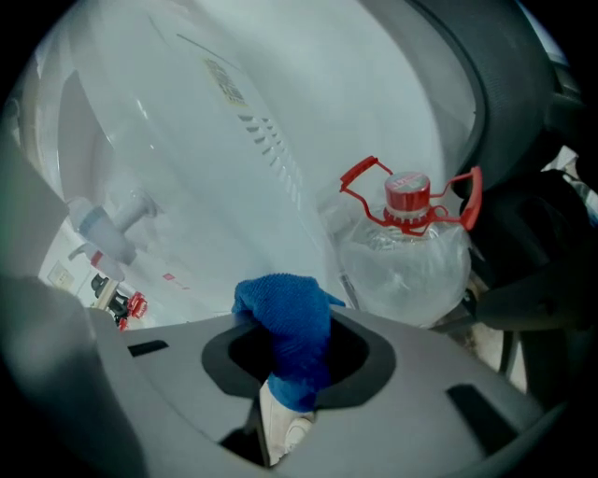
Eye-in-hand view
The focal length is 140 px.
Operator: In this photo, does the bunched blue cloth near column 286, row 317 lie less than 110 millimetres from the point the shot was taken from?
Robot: Yes.
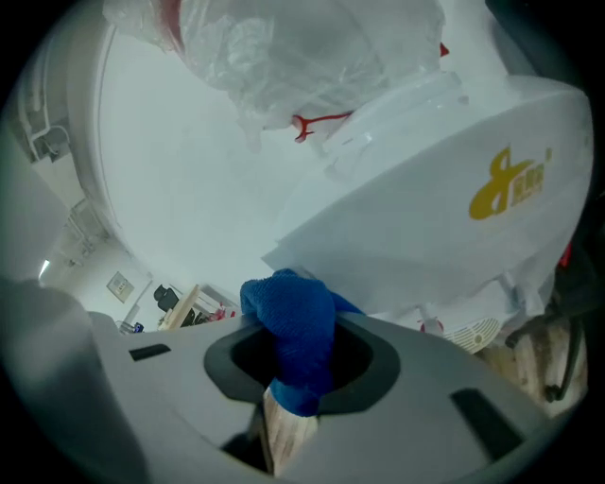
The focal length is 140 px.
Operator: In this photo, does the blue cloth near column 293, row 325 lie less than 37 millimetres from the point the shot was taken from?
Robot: No.
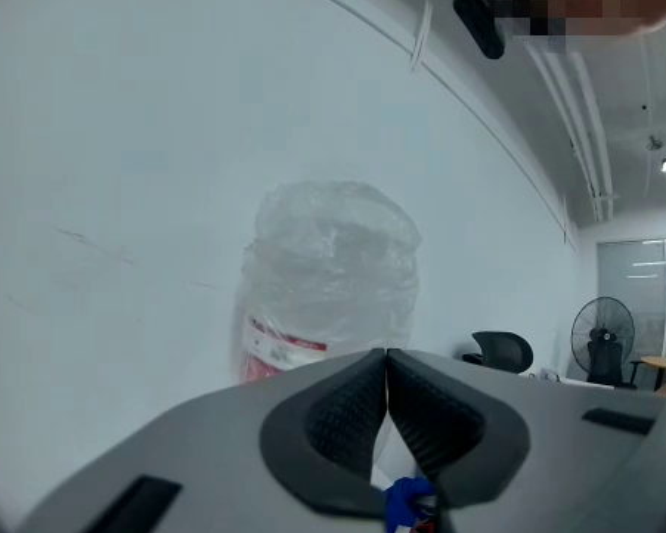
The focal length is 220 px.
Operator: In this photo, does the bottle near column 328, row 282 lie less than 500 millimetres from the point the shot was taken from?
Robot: Yes.
